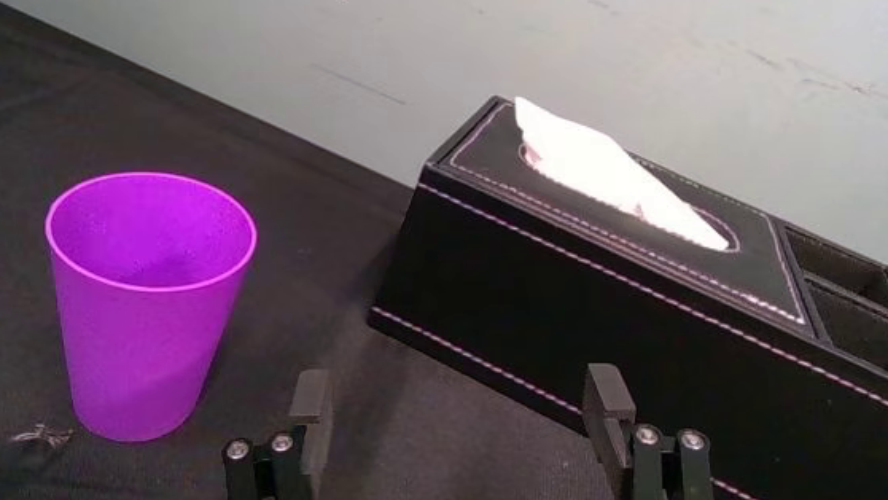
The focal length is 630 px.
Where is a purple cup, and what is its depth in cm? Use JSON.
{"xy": [150, 303], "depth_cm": 18.0}
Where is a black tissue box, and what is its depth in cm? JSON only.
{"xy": [619, 296], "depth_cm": 26.0}
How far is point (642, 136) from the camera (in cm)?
63.3
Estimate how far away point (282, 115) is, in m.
0.767
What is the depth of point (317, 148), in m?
0.453
